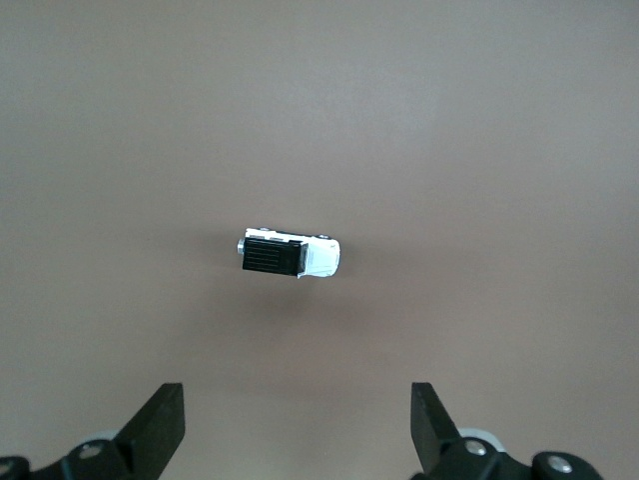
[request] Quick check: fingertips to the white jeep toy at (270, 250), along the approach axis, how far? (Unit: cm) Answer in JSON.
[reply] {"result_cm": 31.7}
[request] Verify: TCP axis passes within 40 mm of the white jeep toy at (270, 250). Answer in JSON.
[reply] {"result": false}
